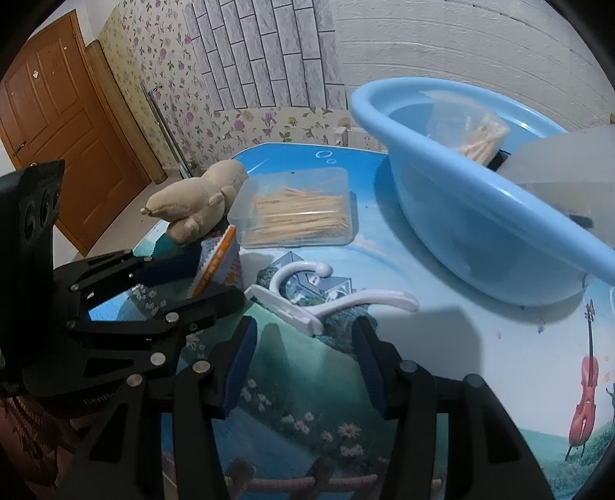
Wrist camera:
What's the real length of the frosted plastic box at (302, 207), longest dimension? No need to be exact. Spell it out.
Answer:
Ninety-two millimetres.
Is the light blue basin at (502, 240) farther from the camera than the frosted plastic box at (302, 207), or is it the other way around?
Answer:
The frosted plastic box.
